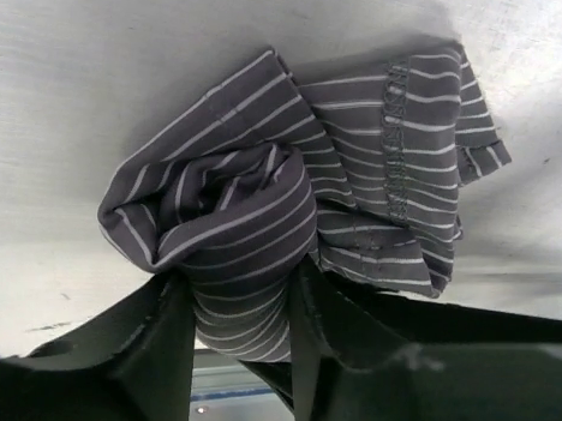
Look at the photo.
> I'm wondering how far point (494,90) is from point (407,115). (Unit: millimeters) Just the number.
36
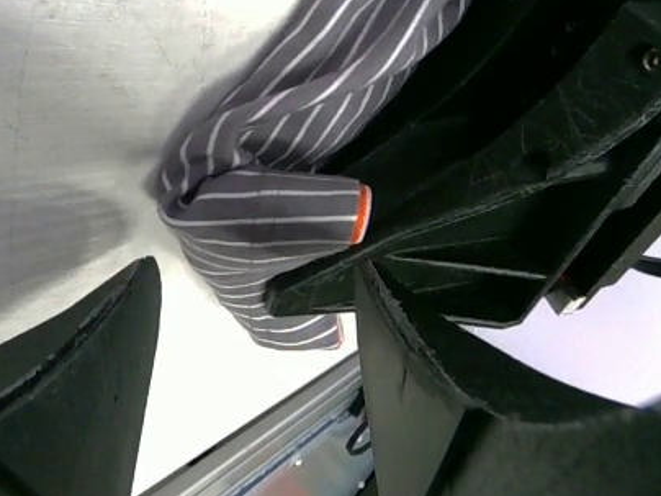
> I'm wondering how far point (190,419) is from point (627,20). (Unit: millimeters) Just the number.
217
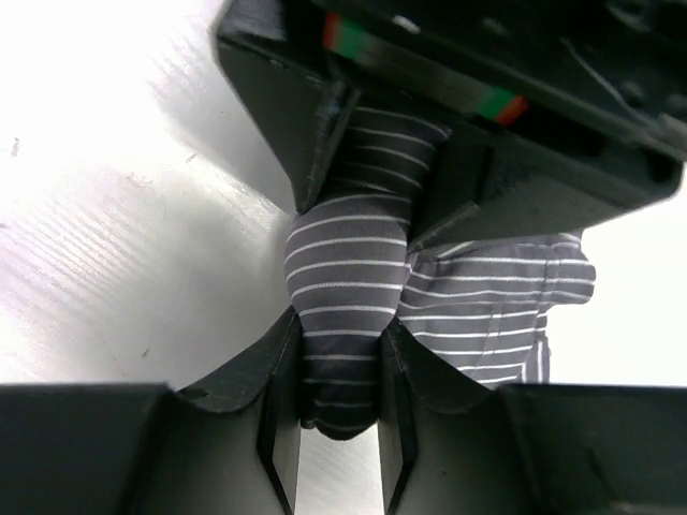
> I'm wondering how far point (258,259) is from point (142,132). (Unit: millimeters) Just the number.
55
